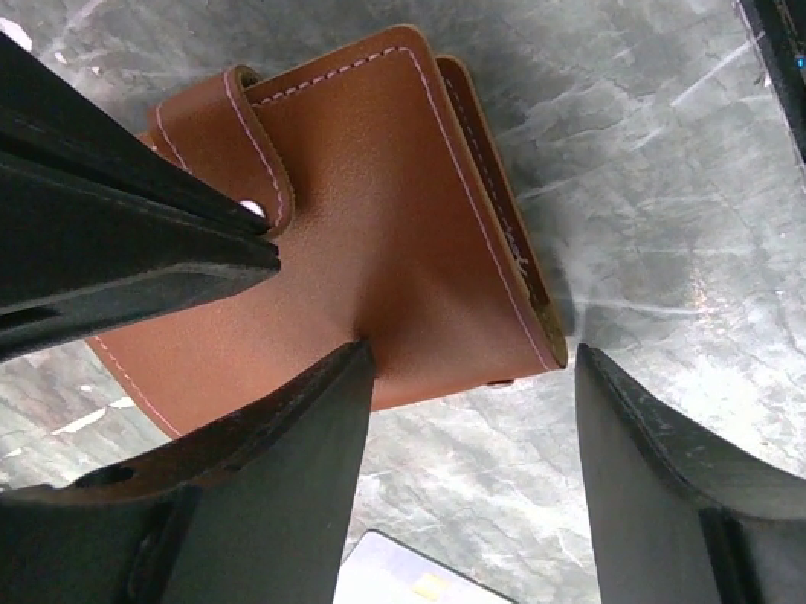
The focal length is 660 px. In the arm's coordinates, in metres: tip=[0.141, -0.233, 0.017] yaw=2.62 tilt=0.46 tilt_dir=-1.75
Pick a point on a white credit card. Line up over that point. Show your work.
White credit card: pixel (403, 600)
Spot straight below the gripper: (472, 357)
Offset right in the image ≈ -0.025 m
Offset up in the image ≈ -0.102 m
Image right, in the arm's axes = (cos(yaw), sin(yaw)) = (cos(2.62), sin(2.62)) = (-0.867, 0.498)
Image up, in the arm's axes = (-sin(yaw), cos(yaw)) = (-0.498, -0.867)
Move = offset right × image right + offset up × image up = -0.025 × (-0.867, 0.498) + (-0.102) × (-0.498, -0.867) = (0.072, 0.076) m
Target = tip + move = (0.141, -0.233) + (0.072, 0.076) = (0.213, -0.157) m
Distance to move = √(0.072² + 0.076²) = 0.105 m
Lined up before moving (within 0.02 m)? 0.105 ≥ 0.02, so no
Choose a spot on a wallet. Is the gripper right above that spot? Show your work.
Wallet: pixel (345, 145)
Spot straight below the gripper: (472, 357)
Offset right in the image ≈ -0.023 m
Offset up in the image ≈ 0.049 m
Image right, in the arm's axes = (cos(yaw), sin(yaw)) = (cos(2.62), sin(2.62)) = (-0.867, 0.498)
Image up, in the arm's axes = (-sin(yaw), cos(yaw)) = (-0.498, -0.867)
Move = offset right × image right + offset up × image up = -0.023 × (-0.867, 0.498) + 0.049 × (-0.498, -0.867) = (-0.004, -0.054) m
Target = tip + move = (0.141, -0.233) + (-0.004, -0.054) = (0.137, -0.287) m
Distance to move = √((-0.004)² + (-0.054)²) = 0.054 m
Lined up (within 0.02 m)? 0.054 ≥ 0.02, so no
